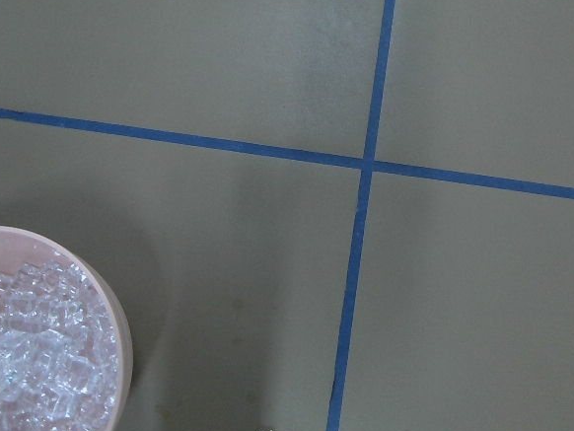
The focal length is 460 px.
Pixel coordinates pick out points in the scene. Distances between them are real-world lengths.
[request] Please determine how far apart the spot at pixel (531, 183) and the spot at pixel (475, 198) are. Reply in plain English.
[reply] Measured point to point, the spot at pixel (531, 183) and the spot at pixel (475, 198) are 51 mm apart.
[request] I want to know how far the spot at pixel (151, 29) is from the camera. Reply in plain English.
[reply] The camera sees the spot at pixel (151, 29) at a depth of 442 mm.
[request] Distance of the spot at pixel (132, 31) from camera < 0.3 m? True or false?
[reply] false
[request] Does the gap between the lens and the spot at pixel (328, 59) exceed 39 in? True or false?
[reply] false
